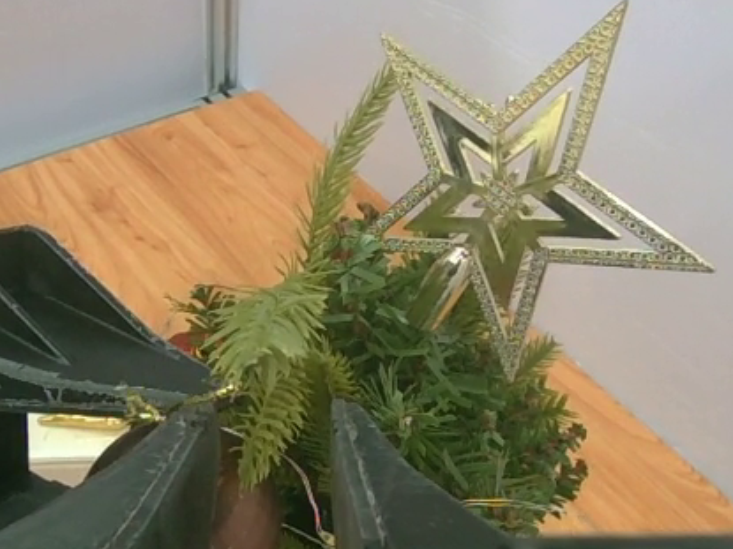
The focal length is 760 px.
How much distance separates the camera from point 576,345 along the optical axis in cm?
73.1

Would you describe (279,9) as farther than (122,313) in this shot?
Yes

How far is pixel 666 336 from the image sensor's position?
0.649 metres

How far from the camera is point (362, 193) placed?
34.62 inches

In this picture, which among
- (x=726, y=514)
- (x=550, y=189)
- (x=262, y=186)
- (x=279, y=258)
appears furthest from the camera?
(x=262, y=186)

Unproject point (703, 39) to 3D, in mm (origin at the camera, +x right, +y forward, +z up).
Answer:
(225, 540, 157)

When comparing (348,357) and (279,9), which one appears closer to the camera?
(348,357)

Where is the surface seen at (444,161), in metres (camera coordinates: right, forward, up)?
(0.019, 0.195, 0.028)

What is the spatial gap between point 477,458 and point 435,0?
58.7 cm

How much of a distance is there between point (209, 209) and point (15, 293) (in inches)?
25.16

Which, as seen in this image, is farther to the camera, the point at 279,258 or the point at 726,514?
the point at 279,258

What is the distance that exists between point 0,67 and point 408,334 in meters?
0.796

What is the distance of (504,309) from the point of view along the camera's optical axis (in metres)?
0.200

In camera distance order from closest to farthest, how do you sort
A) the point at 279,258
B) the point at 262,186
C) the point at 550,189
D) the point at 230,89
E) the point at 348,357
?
the point at 550,189
the point at 348,357
the point at 279,258
the point at 262,186
the point at 230,89

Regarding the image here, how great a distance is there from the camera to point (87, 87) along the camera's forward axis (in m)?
0.924

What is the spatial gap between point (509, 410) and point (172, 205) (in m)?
0.667

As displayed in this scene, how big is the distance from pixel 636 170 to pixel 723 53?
0.356ft

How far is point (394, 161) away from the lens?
0.843 metres

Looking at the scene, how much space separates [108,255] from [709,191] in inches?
21.39

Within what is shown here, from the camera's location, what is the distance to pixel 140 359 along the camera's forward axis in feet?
0.589

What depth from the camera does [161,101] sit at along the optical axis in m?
1.012

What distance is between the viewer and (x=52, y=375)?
0.163m

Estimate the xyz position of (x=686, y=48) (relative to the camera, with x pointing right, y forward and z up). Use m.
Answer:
(0.219, 0.552, 0.154)
